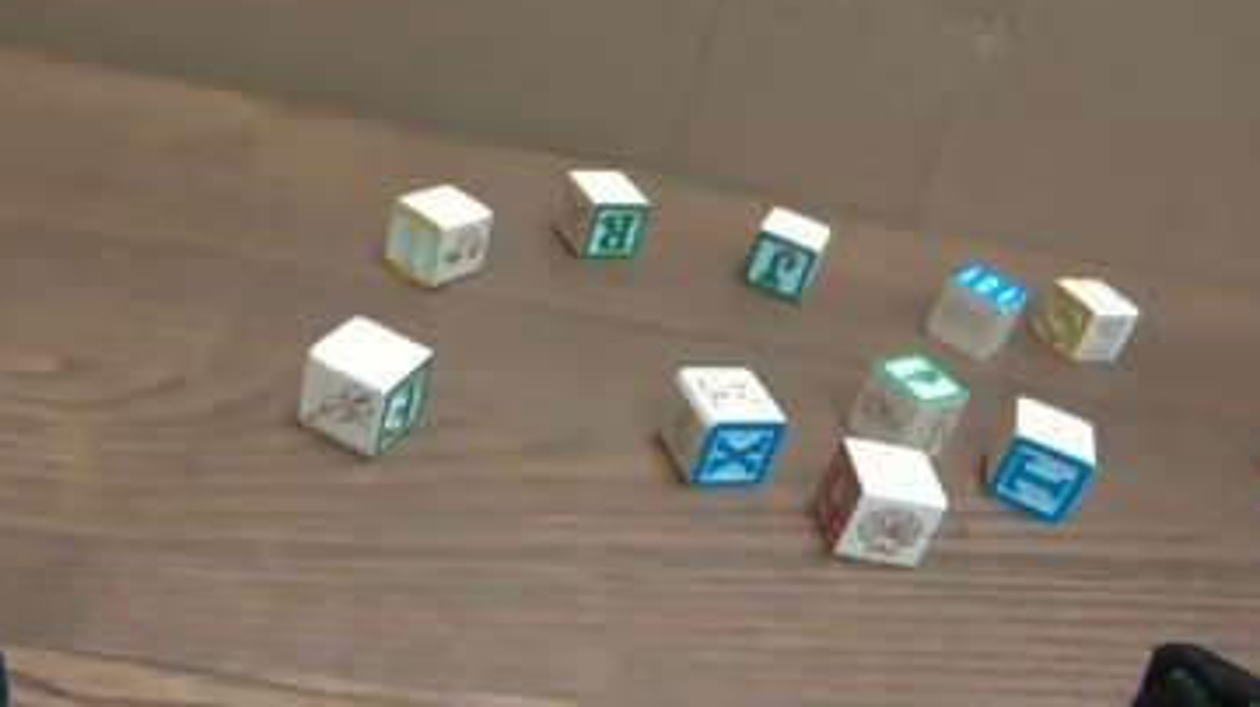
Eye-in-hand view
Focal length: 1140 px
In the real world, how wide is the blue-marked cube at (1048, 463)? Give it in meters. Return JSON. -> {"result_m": 0.031}
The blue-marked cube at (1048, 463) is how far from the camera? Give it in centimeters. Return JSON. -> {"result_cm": 42.3}
